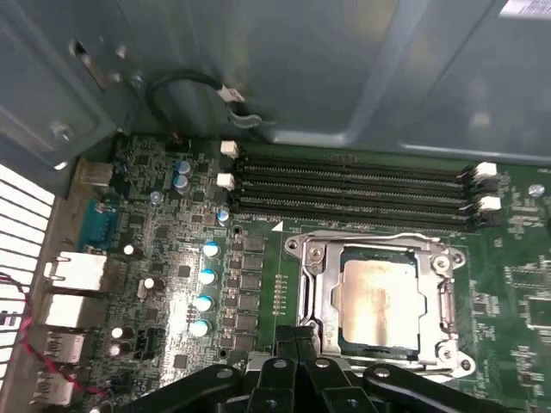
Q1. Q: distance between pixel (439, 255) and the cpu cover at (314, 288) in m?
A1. 0.072 meters

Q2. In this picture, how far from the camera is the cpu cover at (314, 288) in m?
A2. 0.182 meters

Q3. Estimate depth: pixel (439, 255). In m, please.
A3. 0.188 meters

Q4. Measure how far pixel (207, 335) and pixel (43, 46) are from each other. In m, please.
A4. 0.144 meters

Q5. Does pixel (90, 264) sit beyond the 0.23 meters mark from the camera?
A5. nope

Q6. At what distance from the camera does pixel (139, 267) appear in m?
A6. 0.189 meters

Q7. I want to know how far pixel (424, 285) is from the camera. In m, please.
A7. 0.181 meters

